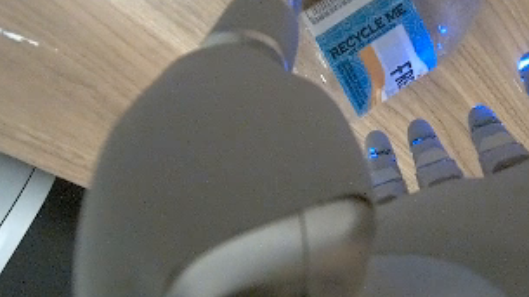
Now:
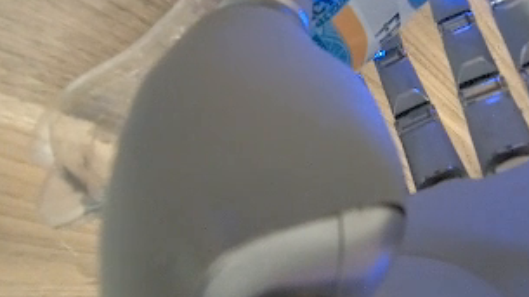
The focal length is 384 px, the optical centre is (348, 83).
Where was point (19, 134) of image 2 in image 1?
[145, 33]
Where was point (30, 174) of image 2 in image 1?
[145, 67]
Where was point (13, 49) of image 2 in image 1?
out of view
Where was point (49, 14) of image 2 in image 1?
out of view
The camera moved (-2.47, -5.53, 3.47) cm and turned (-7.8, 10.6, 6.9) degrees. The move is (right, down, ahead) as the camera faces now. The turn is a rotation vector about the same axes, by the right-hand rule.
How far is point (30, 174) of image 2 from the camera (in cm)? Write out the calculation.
Match in image 1: (145, 67)
Lens distortion: small, but non-square pixels can throw off triangulation
Depth by eye ≈ 16.2 cm
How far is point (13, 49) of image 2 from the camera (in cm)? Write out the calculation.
Match in image 1: out of view, so can't triangulate
Depth by eye ≈ 13.7 cm
